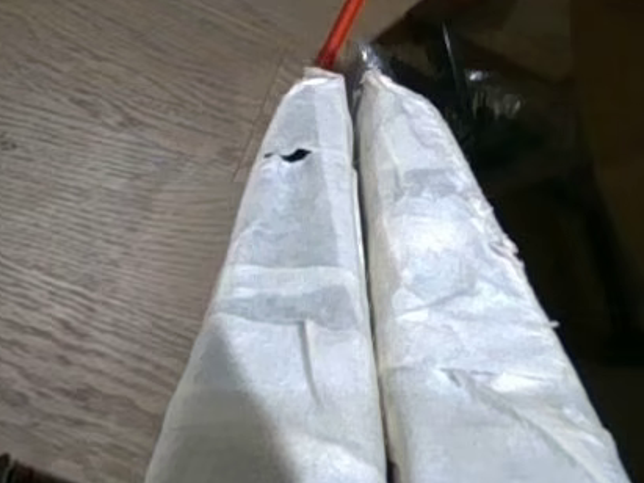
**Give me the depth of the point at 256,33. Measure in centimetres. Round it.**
approximately 93 centimetres

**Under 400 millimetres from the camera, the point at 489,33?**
no

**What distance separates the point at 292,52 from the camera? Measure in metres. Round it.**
approximately 0.93 metres

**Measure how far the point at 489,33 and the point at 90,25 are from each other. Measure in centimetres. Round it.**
approximately 38 centimetres

